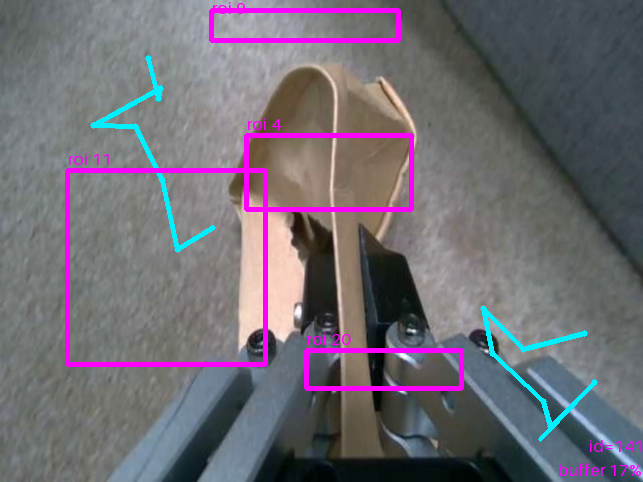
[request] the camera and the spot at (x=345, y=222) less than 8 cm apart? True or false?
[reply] false
